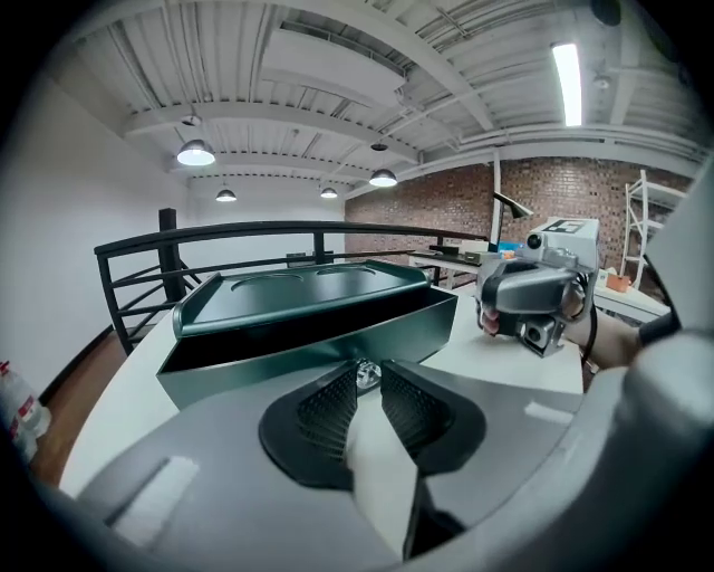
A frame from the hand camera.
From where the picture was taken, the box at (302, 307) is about 12.2 centimeters away.
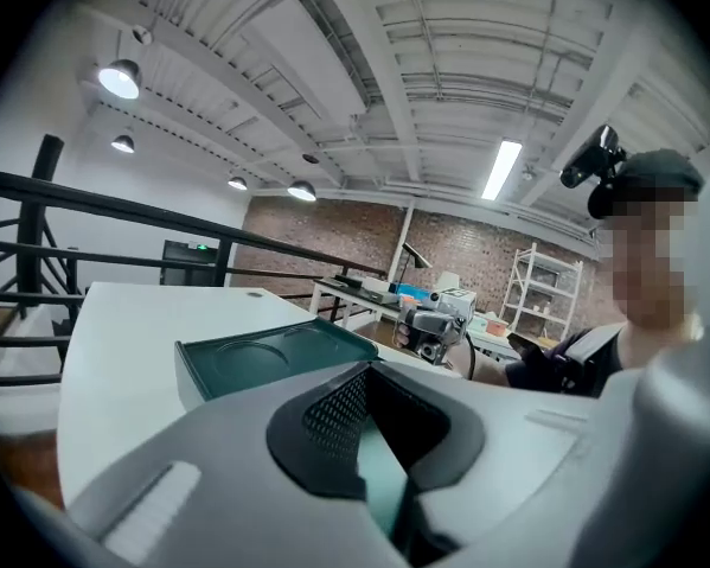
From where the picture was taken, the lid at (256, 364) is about 26.1 centimeters away.
